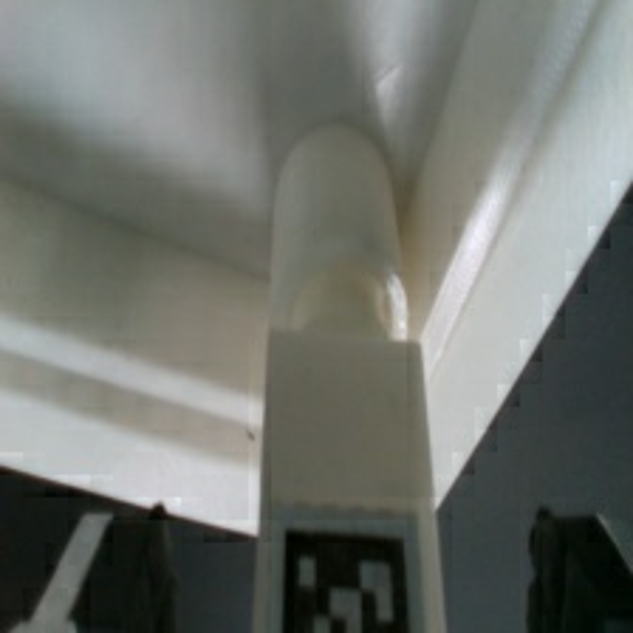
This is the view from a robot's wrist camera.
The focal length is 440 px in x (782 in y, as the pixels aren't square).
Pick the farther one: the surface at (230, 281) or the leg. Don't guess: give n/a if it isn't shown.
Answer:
surface at (230, 281)
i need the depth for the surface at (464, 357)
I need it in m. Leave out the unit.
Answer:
0.112
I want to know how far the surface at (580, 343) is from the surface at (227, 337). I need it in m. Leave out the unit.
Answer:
0.117
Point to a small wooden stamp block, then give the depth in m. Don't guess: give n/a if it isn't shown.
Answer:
n/a
